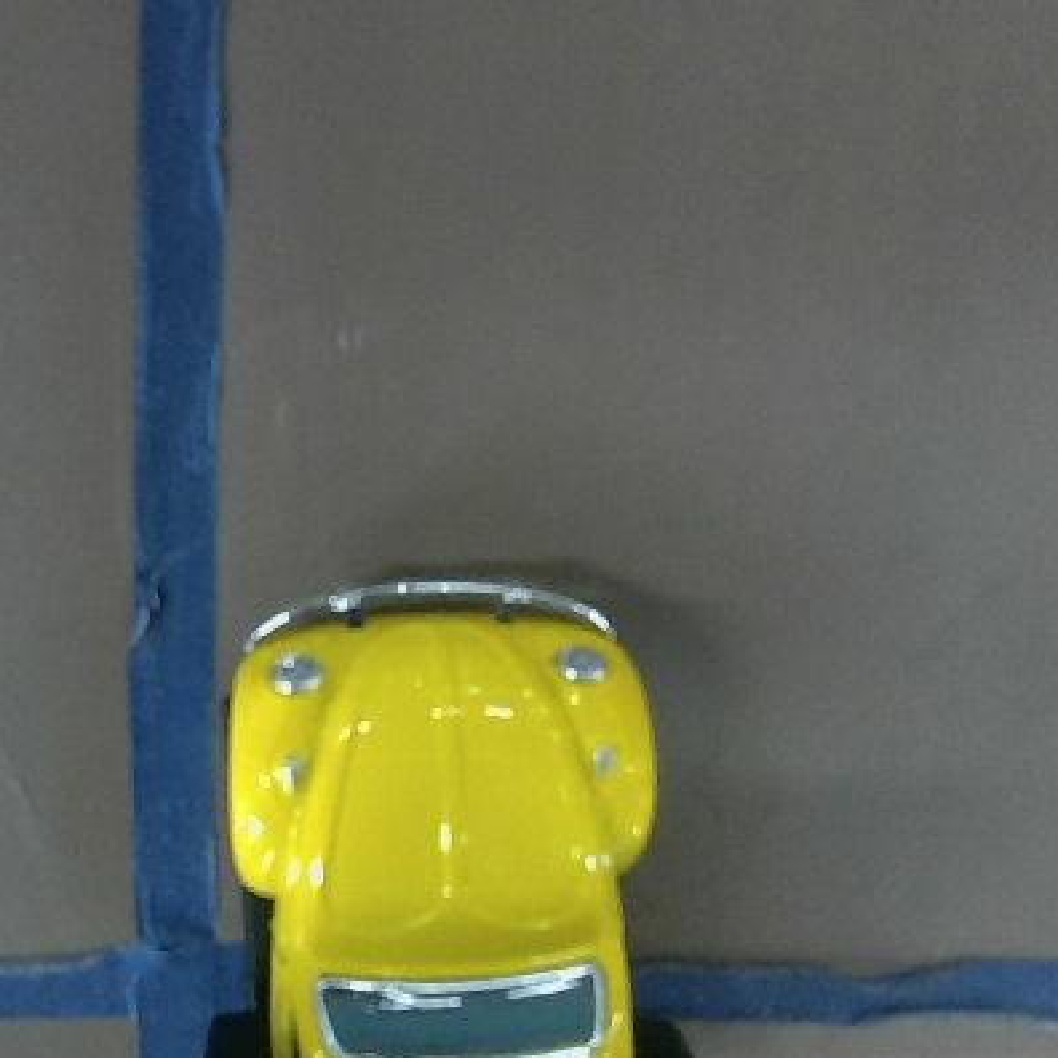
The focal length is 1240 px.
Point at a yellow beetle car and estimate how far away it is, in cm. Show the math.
Location: (442, 754)
Endpoints: (271, 931), (621, 931)
Span in the image = 621 - 271 = 350 px
Real span ≈ 3.6 cm
Depth = focal length × real span / span in the image = 1240 × 3.6 / 350 = 12.8 cm
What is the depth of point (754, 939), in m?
0.166
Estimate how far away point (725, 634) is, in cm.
15.8
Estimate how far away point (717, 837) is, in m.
0.163
